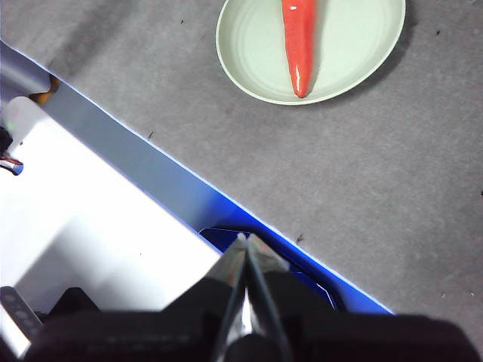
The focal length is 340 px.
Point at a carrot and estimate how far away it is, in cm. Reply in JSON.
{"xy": [299, 11], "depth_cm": 35.5}
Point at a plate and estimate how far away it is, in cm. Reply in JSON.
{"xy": [358, 32], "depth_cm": 36.4}
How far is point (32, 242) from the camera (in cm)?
41.9
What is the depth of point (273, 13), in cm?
40.4
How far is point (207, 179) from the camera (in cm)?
37.3
